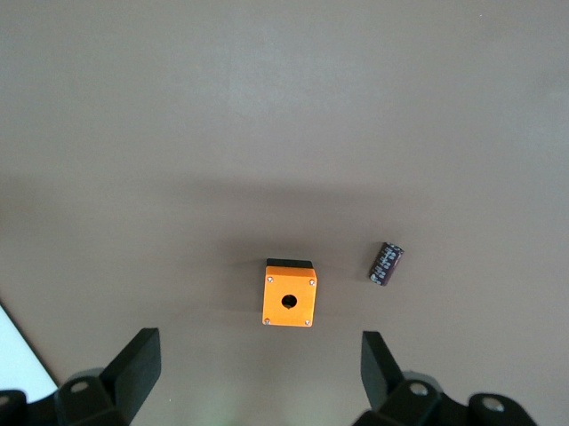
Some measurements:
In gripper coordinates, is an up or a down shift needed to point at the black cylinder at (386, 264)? down
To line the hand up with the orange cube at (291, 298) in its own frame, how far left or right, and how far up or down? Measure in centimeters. 2.0cm to the right, then 10.4cm down
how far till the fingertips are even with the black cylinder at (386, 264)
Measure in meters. 0.351m
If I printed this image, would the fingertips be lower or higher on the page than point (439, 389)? higher
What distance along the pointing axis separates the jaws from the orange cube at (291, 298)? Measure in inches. 13.2in
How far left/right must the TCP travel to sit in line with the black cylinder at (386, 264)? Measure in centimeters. 16.5cm to the right
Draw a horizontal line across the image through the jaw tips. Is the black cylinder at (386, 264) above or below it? above
